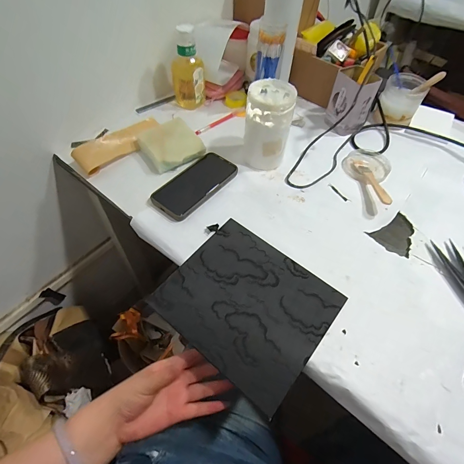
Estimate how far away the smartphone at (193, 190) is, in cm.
55.4
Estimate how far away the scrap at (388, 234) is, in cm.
50.6
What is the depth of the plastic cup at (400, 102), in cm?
67.6
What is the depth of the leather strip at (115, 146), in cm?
59.6
